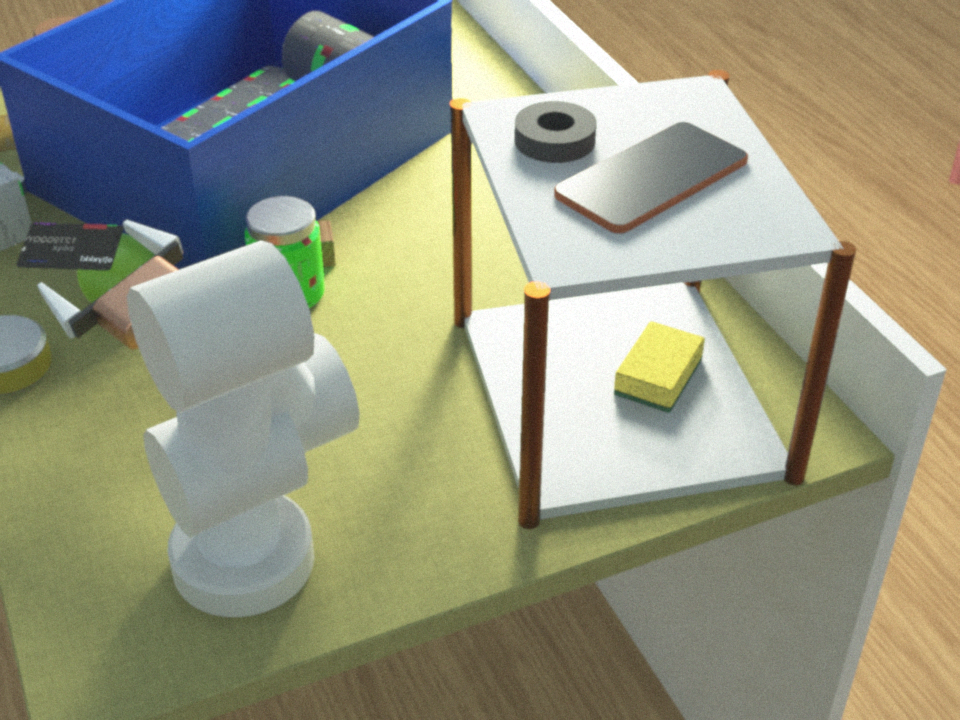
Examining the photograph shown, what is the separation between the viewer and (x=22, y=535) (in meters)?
1.133

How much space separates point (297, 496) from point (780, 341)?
0.501 metres

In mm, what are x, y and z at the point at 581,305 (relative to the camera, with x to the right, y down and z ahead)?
(102, -55, 1350)

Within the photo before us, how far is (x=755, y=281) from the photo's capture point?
134.9 centimetres

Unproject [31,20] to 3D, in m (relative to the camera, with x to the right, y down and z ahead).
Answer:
(-1.133, -0.857, 3.395)

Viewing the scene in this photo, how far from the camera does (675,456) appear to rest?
1.187 metres

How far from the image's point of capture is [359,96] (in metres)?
1.454

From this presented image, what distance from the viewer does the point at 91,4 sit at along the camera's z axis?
3.463 metres

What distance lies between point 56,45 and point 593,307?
655mm

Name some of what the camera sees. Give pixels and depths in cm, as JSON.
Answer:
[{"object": "phone", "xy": [650, 177], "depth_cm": 108.1}]

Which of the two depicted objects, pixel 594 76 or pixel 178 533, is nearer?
pixel 178 533

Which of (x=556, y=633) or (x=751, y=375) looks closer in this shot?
(x=751, y=375)

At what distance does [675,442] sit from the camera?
120.0 centimetres

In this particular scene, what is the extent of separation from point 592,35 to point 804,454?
2355 millimetres

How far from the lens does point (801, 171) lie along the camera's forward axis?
286.5cm

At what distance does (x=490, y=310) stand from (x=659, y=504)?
11.48 inches

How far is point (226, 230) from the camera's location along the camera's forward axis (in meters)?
1.369

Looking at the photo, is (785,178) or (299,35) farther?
(299,35)
